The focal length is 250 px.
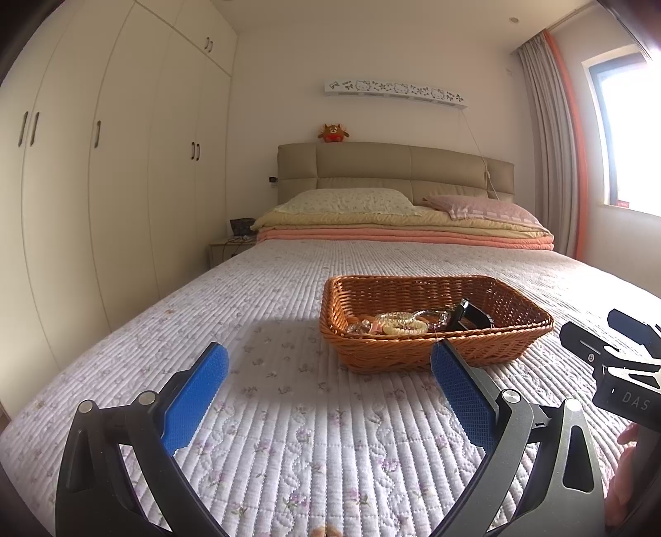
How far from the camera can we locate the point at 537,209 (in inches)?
67.82

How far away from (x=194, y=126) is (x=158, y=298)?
3.783 ft

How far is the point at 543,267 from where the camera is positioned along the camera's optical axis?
728 millimetres

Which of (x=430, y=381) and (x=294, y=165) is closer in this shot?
(x=430, y=381)

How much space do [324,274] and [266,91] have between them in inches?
75.68

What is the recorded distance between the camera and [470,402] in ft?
0.228

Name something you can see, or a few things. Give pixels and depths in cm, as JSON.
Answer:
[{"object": "brown wicker basket", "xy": [392, 352], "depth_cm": 22.4}]

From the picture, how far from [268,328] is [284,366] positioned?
96 mm

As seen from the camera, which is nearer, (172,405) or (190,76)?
(172,405)

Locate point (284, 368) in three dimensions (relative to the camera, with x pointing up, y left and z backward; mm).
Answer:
(-106, 51, -269)

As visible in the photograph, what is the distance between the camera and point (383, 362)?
0.242 m

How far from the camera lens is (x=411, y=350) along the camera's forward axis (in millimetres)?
224

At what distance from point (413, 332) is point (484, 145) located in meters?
2.161

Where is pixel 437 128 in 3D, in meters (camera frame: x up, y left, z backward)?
(1.160, -0.856, -1.665)

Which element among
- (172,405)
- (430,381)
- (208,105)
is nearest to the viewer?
(172,405)

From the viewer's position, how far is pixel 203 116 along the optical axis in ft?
4.634

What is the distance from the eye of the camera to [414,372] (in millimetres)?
254

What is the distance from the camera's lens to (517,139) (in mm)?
1592
